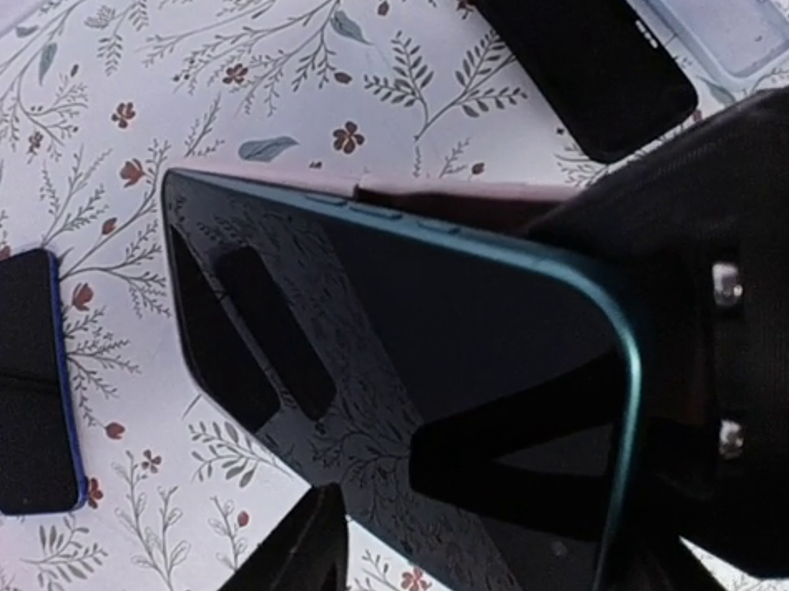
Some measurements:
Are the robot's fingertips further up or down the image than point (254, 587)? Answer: up
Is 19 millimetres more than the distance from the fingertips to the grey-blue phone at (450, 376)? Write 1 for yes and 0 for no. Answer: 0
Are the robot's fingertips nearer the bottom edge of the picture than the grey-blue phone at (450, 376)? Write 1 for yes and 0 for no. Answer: 1
